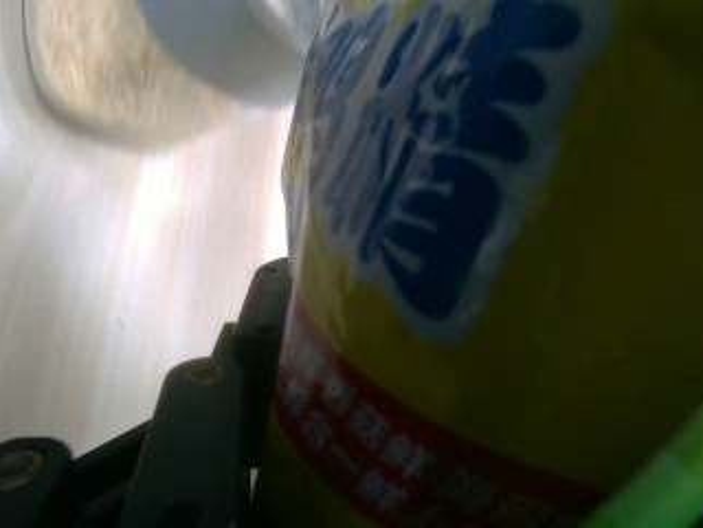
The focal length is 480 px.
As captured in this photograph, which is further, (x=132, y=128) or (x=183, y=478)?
(x=132, y=128)

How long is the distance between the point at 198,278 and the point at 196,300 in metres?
0.010

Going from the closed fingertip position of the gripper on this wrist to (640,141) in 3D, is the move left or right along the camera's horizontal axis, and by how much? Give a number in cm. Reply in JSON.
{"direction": "right", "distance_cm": 2.5}

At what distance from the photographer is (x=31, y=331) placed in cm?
15.6

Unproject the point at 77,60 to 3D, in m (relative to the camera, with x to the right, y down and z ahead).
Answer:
(-0.106, -0.079, 0.177)

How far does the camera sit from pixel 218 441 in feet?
0.217

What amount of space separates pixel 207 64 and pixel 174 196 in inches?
3.50

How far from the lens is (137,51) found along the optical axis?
20.0 centimetres

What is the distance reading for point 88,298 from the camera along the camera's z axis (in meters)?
0.174

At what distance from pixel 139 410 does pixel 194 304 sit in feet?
0.168

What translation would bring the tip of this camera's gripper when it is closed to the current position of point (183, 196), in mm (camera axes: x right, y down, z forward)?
(-79, -37, 103)

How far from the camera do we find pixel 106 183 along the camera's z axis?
18.4cm

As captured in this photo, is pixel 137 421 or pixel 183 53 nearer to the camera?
pixel 183 53

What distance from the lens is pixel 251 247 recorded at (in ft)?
0.827

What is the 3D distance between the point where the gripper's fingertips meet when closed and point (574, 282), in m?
0.067

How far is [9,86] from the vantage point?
15.6cm

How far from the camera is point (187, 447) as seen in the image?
65 mm

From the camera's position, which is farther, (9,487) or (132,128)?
(132,128)

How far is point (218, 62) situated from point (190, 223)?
0.099 m

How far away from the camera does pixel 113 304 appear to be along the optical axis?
0.598 ft

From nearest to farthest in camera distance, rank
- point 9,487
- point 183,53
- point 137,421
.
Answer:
point 9,487 → point 183,53 → point 137,421

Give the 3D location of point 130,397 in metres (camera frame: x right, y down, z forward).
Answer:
(-0.089, 0.053, 0.186)

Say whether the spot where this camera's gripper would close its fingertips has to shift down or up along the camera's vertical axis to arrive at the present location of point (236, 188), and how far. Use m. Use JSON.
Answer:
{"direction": "up", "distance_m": 0.046}

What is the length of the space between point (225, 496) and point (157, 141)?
0.184 meters

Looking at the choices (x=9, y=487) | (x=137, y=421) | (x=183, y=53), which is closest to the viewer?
(x=9, y=487)

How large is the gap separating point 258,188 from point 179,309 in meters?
0.084

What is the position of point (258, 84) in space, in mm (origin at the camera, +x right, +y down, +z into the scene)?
(-29, -56, 147)
